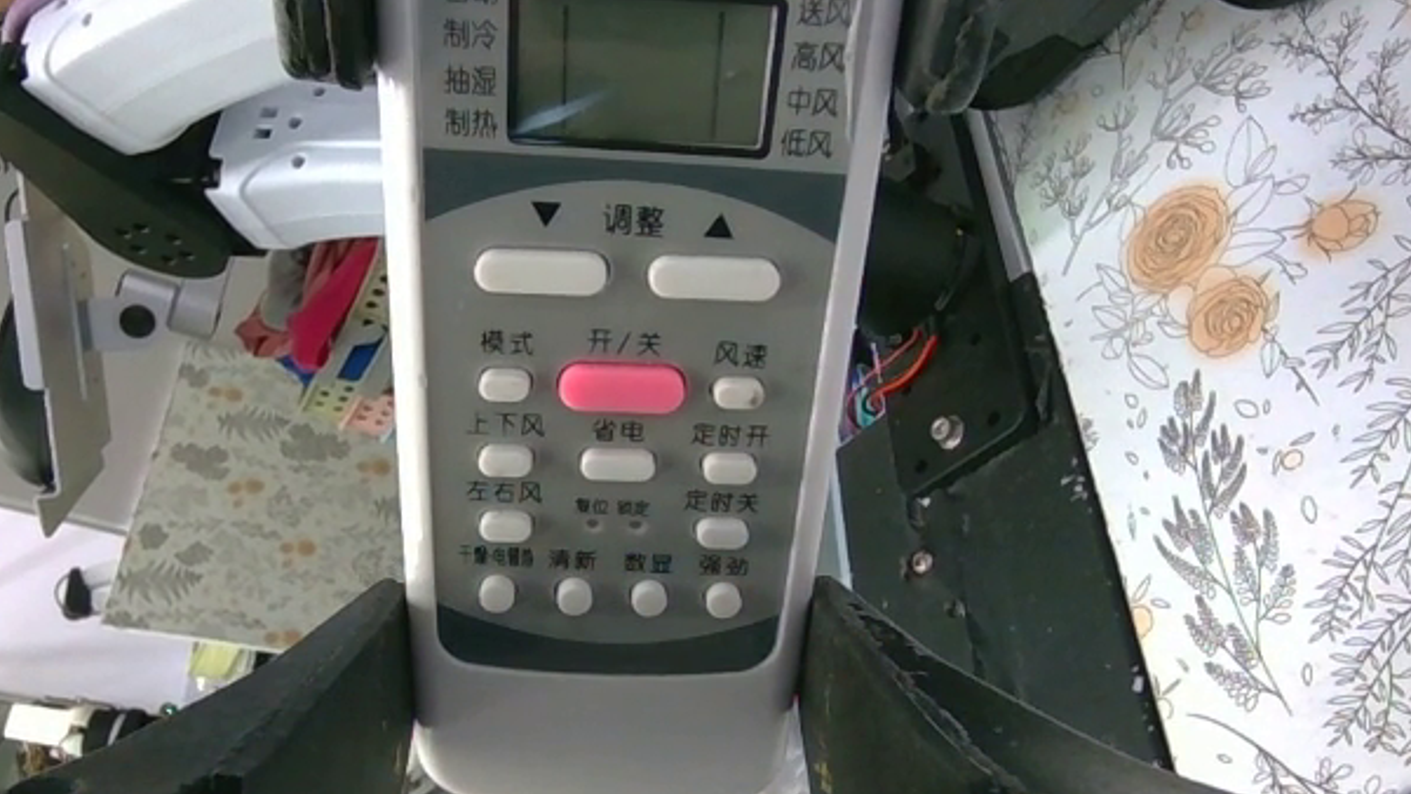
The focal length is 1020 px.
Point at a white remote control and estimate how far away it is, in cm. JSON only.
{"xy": [642, 45], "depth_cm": 9.9}
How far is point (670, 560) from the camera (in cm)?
12.5
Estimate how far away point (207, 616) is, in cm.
205.1
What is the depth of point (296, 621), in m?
2.118
